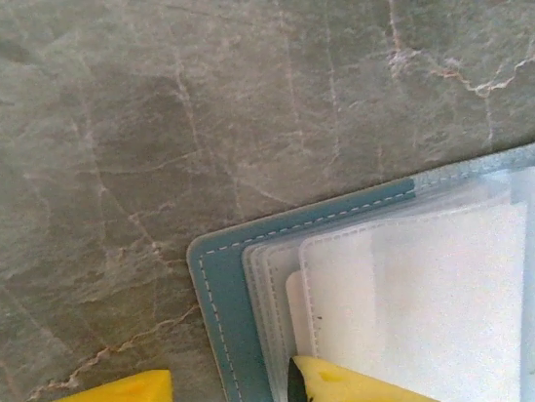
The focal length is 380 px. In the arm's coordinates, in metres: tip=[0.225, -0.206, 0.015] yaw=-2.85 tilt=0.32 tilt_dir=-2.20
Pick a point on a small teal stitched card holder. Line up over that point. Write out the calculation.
Small teal stitched card holder: pixel (239, 280)
Going straight down, the gripper lands at: (223, 363)
Offset right in the picture ≈ 0.005 m
Offset up in the picture ≈ 0.023 m
Picture right, in the arm's axes = (cos(yaw), sin(yaw)) = (cos(-2.85), sin(-2.85)) = (-0.958, -0.287)
Picture up, in the arm's axes = (-sin(yaw), cos(yaw)) = (0.287, -0.958)
Move = offset right · picture right + offset up · picture up = 0.005 · (-0.958, -0.287) + 0.023 · (0.287, -0.958) = (0.002, -0.023) m
Target = tip + move = (0.225, -0.206) + (0.002, -0.023) = (0.227, -0.229) m
Length of the move = √(0.002² + (-0.023)²) = 0.023 m
Lined up before moving (within 0.02 m)? 0.023 ≥ 0.02, so no
